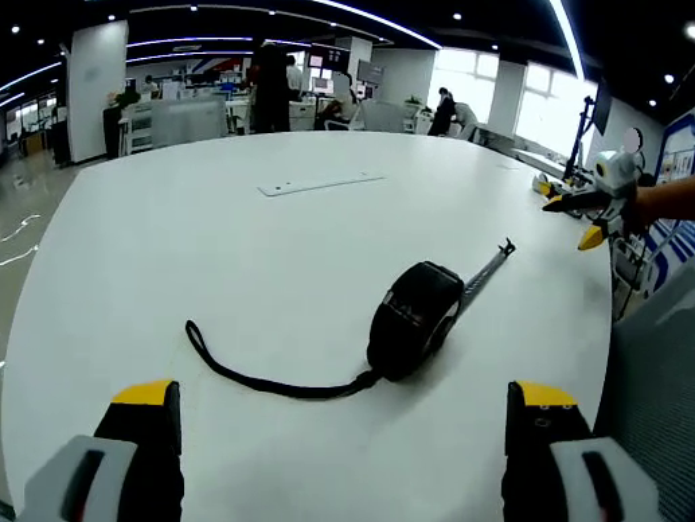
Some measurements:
- distant one of the spot at (264, 233), the spot at (217, 190): The spot at (217, 190).
- distance camera to the spot at (366, 297): 29.3 centimeters.
- camera proximity the spot at (580, 315) vs the spot at (451, 428): The spot at (451, 428).
- the spot at (456, 112) distance from lens: 433.5 centimeters.
